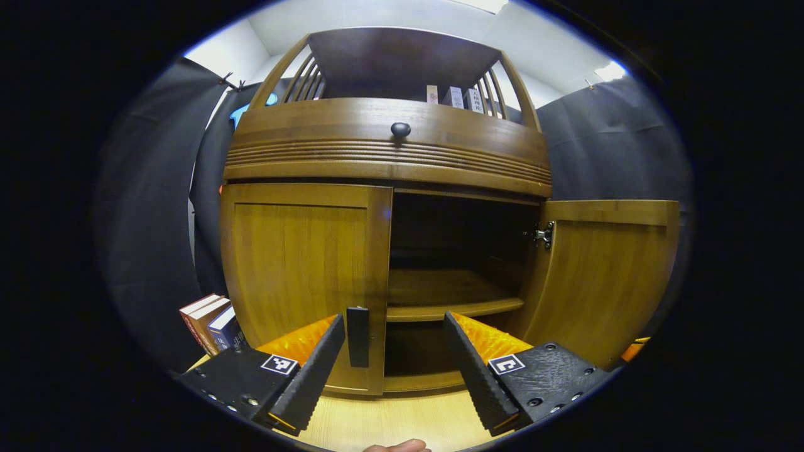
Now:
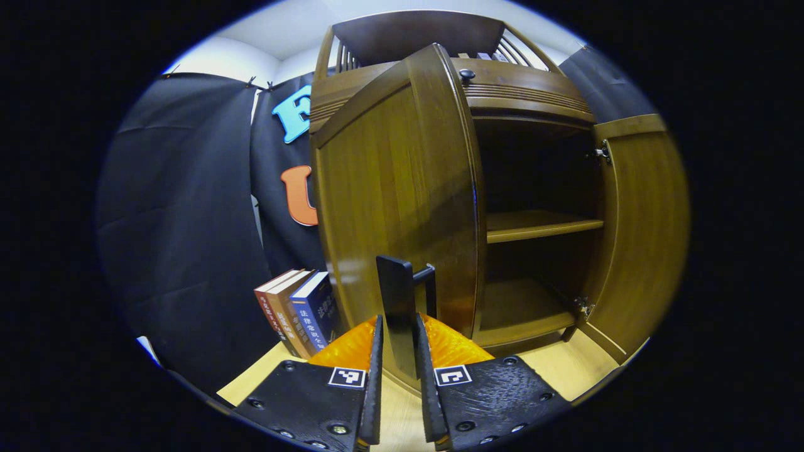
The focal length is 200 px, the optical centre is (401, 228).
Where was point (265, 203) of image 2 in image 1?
[200, 213]
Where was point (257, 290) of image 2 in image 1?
[181, 311]
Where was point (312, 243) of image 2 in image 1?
hidden
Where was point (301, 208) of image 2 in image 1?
hidden
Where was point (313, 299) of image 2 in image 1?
[227, 331]
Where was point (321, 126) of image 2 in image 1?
[232, 173]
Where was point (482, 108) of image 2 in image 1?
[401, 174]
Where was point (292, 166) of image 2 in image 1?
hidden
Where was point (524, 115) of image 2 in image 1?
[453, 186]
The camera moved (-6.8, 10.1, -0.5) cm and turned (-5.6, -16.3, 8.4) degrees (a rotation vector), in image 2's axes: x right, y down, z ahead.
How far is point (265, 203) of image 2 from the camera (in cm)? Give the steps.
In image 1: (200, 213)
Lens distortion: too large to triangulate
Estimated depth ~ 72.8 cm
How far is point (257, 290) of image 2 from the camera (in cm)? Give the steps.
In image 1: (181, 311)
Lens distortion: too large to triangulate
Estimated depth ~ 34.5 cm
